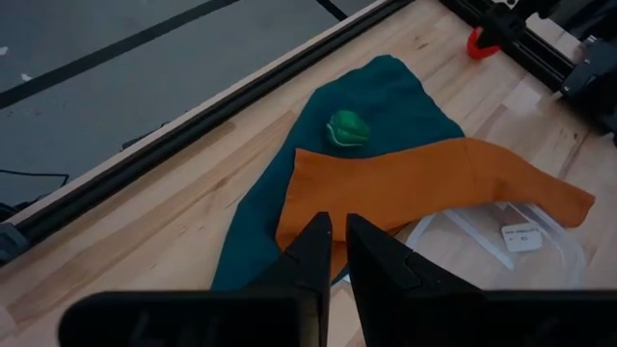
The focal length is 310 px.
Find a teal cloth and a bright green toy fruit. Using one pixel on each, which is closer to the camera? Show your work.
Teal cloth: at (378, 91), depth ≈ 47.7 cm
Bright green toy fruit: at (348, 130), depth ≈ 40.0 cm
Compare the depths: 40.0 < 47.7
Answer: bright green toy fruit
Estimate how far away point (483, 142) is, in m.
0.387
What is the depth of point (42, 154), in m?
1.171
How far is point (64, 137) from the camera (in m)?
1.212
